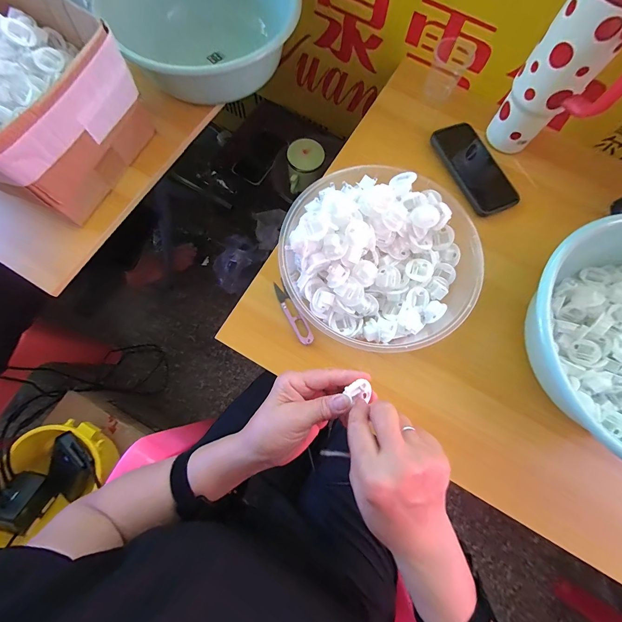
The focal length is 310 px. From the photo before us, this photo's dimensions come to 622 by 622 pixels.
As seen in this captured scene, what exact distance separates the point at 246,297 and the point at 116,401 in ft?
1.567

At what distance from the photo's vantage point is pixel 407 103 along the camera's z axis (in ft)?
1.909

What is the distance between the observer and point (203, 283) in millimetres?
1004

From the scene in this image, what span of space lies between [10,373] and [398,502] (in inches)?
29.32

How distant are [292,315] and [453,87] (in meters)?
0.490

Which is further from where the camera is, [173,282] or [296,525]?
[173,282]

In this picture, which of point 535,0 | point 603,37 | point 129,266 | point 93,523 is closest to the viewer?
point 93,523

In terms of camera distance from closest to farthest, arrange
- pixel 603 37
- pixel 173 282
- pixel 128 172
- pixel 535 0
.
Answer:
pixel 603 37 < pixel 128 172 < pixel 535 0 < pixel 173 282

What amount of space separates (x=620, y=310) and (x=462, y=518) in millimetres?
714

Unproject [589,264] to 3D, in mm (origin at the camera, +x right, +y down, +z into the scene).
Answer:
(395, -66, 443)

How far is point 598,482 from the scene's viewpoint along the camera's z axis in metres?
0.454

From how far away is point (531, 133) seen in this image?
1.579ft

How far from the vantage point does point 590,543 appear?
1.420 ft

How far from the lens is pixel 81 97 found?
37.2cm

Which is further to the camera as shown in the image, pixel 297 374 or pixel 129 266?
pixel 129 266

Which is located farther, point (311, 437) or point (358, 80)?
point (358, 80)

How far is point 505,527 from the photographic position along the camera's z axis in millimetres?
838

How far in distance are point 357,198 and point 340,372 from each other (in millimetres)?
212

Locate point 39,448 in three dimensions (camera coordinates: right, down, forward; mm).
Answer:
(-489, 248, 562)

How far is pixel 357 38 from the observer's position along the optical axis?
581 millimetres

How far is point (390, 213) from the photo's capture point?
1.205 ft

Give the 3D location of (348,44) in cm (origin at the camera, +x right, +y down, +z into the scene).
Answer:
(7.2, -51.2, 60.0)

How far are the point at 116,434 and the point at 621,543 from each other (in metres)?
0.812
